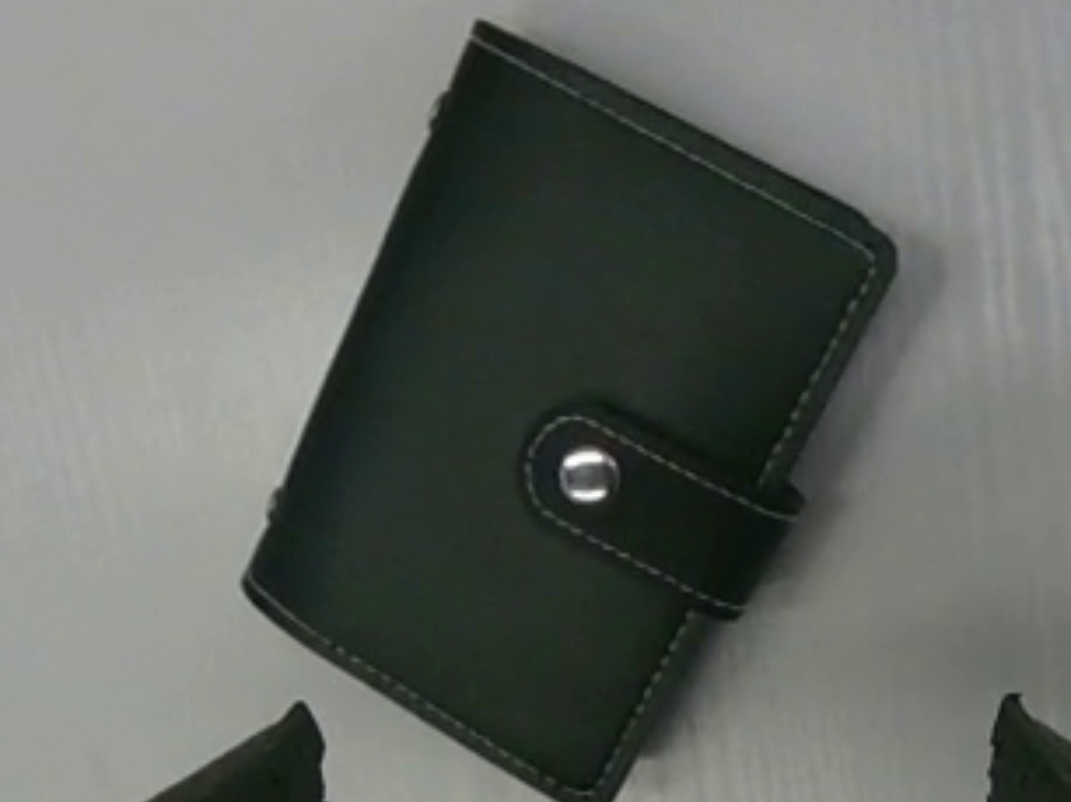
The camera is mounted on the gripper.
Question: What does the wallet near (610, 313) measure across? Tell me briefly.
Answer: The estimated width of the wallet near (610, 313) is 79 mm.

